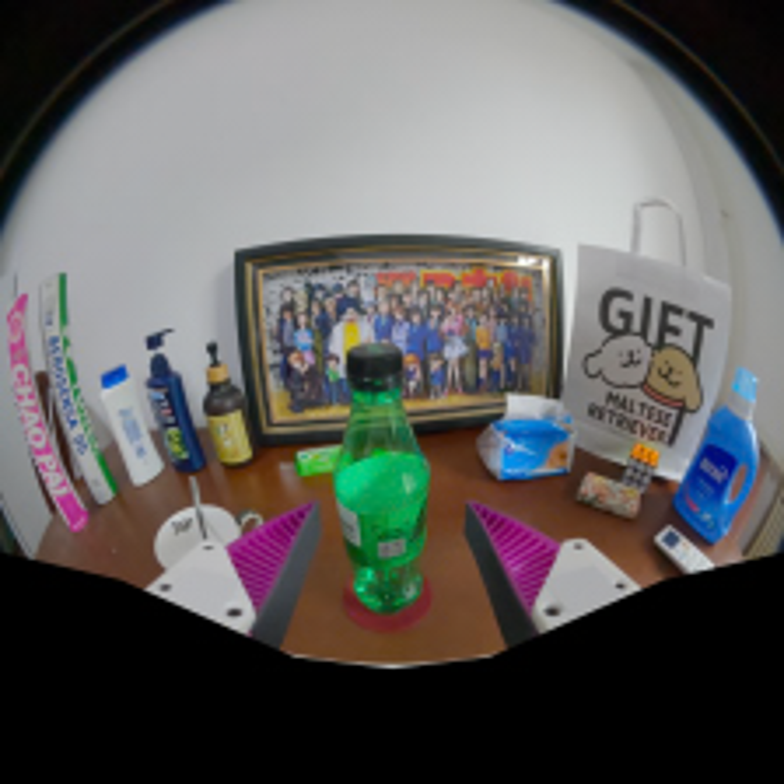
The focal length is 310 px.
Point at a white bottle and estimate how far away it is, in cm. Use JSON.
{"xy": [138, 456], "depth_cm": 37.7}
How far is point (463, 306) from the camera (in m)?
0.53
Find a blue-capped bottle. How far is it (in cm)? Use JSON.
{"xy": [166, 386], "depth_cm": 37.9}
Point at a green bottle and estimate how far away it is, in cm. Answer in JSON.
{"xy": [383, 477], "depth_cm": 17.0}
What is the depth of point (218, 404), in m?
0.42
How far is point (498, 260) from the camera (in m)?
0.51
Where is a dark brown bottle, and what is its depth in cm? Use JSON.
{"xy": [225, 404], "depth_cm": 42.4}
